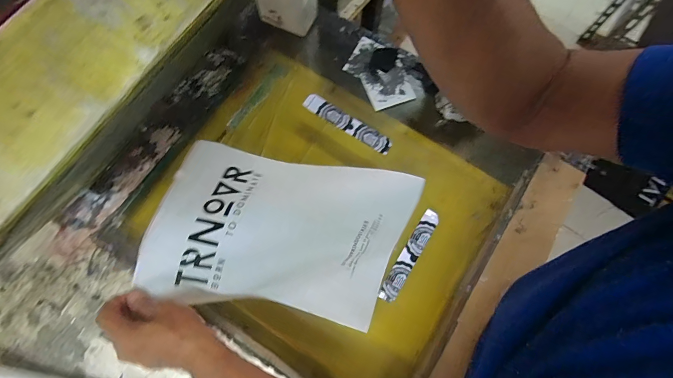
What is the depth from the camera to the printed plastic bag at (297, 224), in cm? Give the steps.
Edges: (151, 219), (390, 258)
Real size across the line of sight ≈ 34.6 cm
Apparent size = √((390 - 151)² + (258 - 219)²) = 242 px
Focal length ≈ 340 px
Depth = focal length × real size / apparent size = 340 × 34.6 / 242 = 48.6 cm
